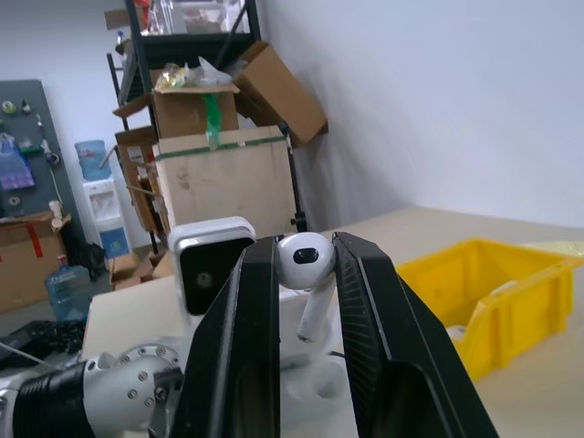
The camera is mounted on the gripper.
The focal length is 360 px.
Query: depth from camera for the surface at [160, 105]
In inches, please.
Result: Roughly 37.9 inches.
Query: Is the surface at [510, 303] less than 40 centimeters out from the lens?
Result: Yes
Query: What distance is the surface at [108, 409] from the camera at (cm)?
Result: It's about 22.0 centimeters away.
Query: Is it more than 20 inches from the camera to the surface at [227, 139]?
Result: Yes
